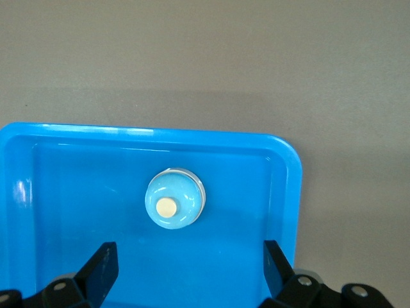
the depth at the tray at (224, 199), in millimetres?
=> Depth: 270 mm.
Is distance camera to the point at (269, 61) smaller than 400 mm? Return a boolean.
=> True
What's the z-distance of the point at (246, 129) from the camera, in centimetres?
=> 26.3 cm from the camera.
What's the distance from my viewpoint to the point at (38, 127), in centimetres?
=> Roughly 26.2 cm.
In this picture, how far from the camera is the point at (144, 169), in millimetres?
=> 281 mm, roughly.
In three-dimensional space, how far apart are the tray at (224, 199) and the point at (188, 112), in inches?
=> Around 4.0 in.
